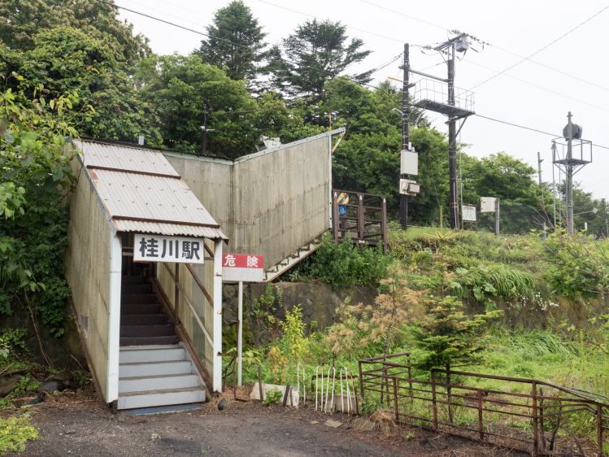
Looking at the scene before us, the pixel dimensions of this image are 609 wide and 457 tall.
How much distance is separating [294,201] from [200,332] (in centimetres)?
533

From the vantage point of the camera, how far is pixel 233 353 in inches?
391

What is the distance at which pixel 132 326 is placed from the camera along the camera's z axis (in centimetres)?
1029

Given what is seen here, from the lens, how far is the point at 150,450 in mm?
6369

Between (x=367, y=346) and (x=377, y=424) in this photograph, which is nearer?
(x=377, y=424)

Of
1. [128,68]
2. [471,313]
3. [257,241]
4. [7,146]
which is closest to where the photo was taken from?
[7,146]

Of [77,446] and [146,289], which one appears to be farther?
[146,289]

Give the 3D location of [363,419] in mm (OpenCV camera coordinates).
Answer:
(837, 2726, 7503)

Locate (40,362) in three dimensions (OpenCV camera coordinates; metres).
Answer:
(-4.92, 2.49, 9.78)

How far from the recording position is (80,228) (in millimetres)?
9714

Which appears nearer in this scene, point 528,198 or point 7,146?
point 7,146

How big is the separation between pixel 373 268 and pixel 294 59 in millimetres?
21316

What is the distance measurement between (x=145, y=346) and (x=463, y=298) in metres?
9.45

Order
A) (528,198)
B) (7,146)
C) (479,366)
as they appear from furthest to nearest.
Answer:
(528,198)
(479,366)
(7,146)

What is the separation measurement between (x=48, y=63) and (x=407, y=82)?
1286 cm

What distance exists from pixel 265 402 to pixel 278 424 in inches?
41.6

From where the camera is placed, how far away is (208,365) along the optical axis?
9048 millimetres

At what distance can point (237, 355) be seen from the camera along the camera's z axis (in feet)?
31.7

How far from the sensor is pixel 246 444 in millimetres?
6719

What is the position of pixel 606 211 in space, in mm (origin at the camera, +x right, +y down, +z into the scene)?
(27770, -1610, 48292)

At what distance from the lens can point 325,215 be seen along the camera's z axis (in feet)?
47.2

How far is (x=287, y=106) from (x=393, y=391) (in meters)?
23.8

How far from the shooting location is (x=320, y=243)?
46.2 ft
